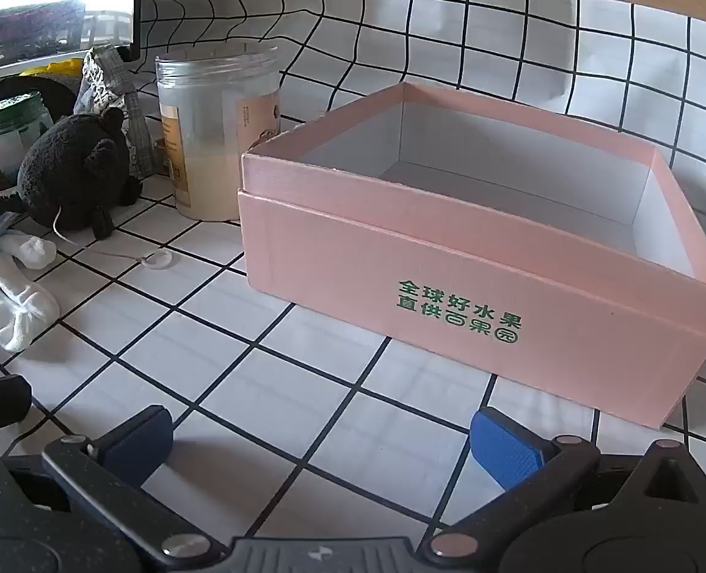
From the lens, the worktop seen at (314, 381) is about 17.5 cm away.
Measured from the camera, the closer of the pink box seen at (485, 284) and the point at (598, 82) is the pink box seen at (485, 284).
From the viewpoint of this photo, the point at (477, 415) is 13.7 cm away.
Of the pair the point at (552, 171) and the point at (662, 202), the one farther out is the point at (552, 171).
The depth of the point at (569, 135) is 28.4 cm.
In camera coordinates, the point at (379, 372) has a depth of 18.1 cm.
